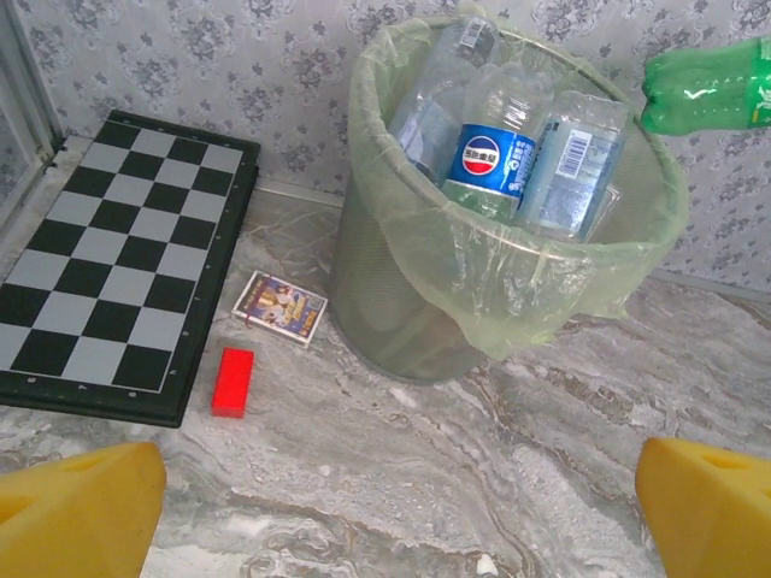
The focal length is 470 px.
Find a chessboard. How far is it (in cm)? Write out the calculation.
Pixel: (111, 292)
Opposite edges: (29, 242), (217, 300)
Apparent size = sqrt((217 - 29)^2 + (300 - 242)^2) = 197 px
True size ≈ 18.5 cm
Distance = focal length * true size / apparent size = 470 * 18.5 / 197 = 44.1 cm
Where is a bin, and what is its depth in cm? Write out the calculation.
Pixel: (440, 288)
Opposite edges: (352, 163), (624, 302)
Apparent size = sqrt((624 - 352)^2 + (302 - 163)^2) = 305 px
True size ≈ 21.5 cm
Distance = focal length * true size / apparent size = 470 * 21.5 / 305 = 33.1 cm
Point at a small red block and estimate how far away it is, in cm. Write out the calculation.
Pixel: (229, 402)
Opposite edges: (226, 415), (238, 350)
Apparent size = sqrt((238 - 226)^2 + (415 - 350)^2) = 66 px
True size ≈ 6.3 cm
Distance = focal length * true size / apparent size = 470 * 6.3 / 66 = 44.9 cm
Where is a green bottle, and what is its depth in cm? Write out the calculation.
Pixel: (696, 89)
Opposite edges: (703, 49), (710, 129)
Apparent size = sqrt((710 - 703)^2 + (129 - 49)^2) = 80 px
True size ≈ 5.7 cm
Distance = focal length * true size / apparent size = 470 * 5.7 / 80 = 33.5 cm
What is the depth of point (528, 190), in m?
0.352
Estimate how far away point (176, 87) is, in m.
0.543
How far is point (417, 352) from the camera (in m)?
0.458
